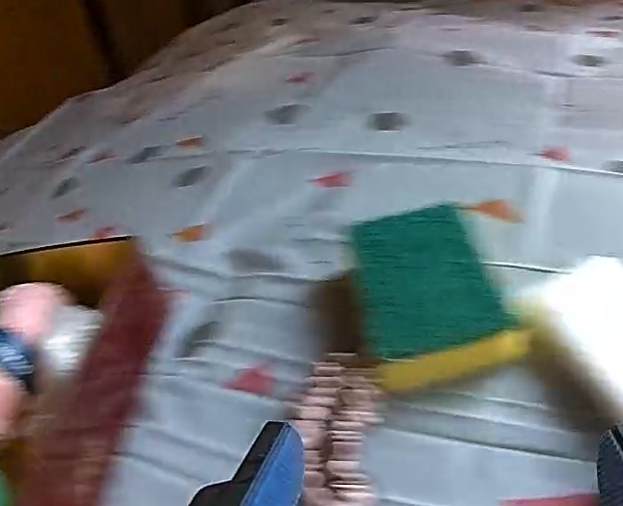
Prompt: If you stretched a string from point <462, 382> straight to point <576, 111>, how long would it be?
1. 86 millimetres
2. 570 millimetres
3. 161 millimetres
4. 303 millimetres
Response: 4. 303 millimetres

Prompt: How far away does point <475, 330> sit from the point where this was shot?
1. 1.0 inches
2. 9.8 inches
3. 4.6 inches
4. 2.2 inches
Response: 2. 9.8 inches

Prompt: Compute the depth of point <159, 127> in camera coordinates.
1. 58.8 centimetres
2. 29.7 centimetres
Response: 1. 58.8 centimetres

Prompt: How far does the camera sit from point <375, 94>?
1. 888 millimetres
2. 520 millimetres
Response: 2. 520 millimetres

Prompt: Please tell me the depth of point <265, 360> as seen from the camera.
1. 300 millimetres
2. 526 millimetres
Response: 1. 300 millimetres

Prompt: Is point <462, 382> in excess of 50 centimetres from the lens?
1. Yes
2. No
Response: 2. No

